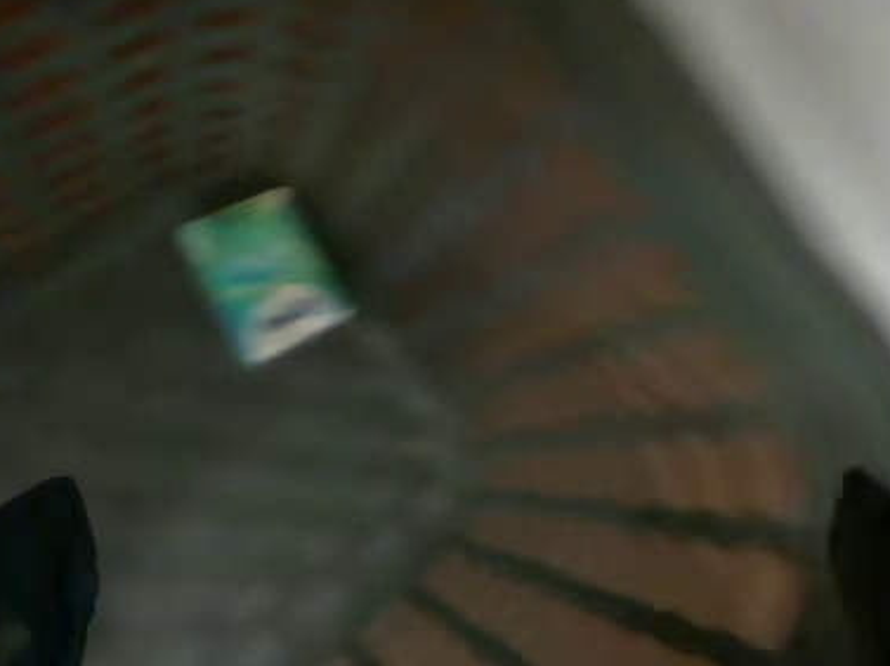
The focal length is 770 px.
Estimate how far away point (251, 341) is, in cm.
38.5
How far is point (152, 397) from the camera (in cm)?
36.6
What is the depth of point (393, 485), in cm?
39.3
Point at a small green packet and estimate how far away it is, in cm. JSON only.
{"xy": [265, 275], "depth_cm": 38.8}
